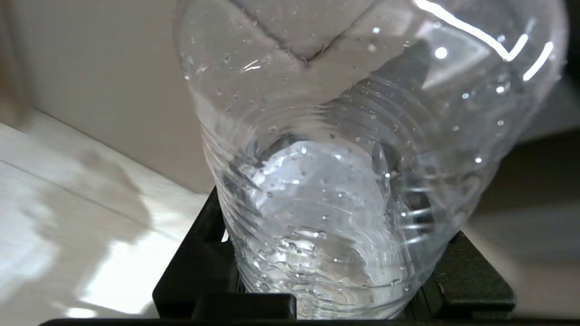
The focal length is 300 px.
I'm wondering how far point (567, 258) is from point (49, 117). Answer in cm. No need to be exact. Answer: ~119 cm
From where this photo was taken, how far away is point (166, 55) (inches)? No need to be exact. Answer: ~15 in
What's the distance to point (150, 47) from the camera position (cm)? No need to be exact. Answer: ~38 cm
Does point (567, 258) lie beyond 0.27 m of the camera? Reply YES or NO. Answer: YES
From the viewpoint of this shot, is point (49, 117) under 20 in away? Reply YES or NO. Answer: NO
